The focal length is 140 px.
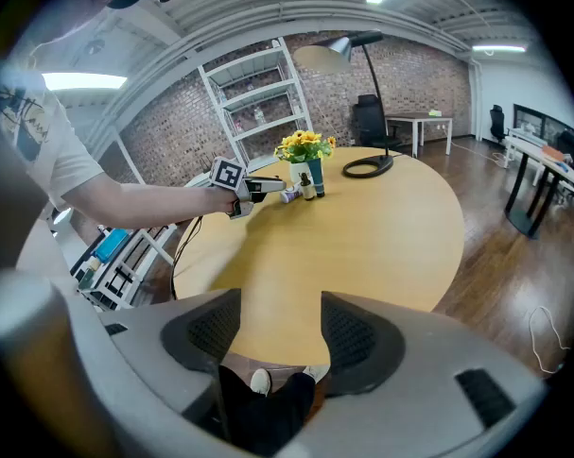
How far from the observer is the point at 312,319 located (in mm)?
184

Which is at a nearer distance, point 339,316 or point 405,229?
point 339,316

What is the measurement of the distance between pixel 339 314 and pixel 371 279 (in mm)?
157

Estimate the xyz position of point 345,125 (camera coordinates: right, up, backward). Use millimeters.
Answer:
(1024, 1770, -2000)

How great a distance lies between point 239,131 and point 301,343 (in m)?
2.131

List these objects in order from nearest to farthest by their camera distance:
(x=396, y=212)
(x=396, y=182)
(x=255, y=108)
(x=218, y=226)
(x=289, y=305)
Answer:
(x=289, y=305)
(x=396, y=212)
(x=396, y=182)
(x=218, y=226)
(x=255, y=108)

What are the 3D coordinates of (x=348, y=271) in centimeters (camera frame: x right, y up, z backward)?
(10.0, -7.0, -22.0)

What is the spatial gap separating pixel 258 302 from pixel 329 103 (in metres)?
2.751

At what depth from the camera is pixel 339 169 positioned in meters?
0.519

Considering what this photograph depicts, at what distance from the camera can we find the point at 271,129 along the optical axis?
6.486ft

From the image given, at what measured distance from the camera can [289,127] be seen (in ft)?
6.480

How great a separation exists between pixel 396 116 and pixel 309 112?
1.517m

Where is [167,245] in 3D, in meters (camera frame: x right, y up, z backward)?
(-2.355, -0.372, -2.326)

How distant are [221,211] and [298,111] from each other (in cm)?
182.7

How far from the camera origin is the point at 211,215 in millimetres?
579

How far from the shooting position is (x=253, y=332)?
190 mm

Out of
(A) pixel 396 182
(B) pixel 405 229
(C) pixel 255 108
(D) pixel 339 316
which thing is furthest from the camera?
(C) pixel 255 108

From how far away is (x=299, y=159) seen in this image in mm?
424

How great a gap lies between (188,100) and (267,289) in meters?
2.895

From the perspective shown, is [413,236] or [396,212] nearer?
[413,236]

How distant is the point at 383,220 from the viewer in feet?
0.885

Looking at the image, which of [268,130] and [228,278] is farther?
[268,130]

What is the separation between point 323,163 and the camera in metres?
0.616
